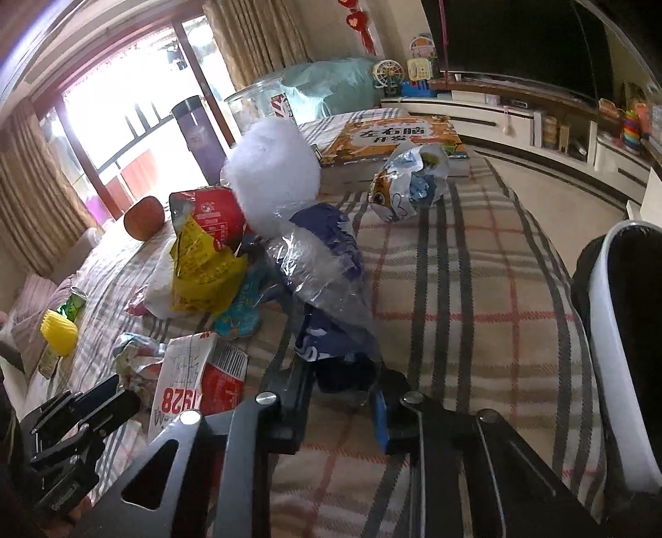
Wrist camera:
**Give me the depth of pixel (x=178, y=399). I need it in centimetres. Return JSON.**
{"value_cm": 10.3}

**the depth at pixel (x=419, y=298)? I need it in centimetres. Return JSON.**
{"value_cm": 13.1}

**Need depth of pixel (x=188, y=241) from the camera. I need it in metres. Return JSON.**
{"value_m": 0.161}

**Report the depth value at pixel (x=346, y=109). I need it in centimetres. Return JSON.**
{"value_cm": 146.1}

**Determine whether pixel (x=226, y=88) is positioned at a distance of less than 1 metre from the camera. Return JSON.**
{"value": false}

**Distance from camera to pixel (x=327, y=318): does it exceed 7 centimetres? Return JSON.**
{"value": true}

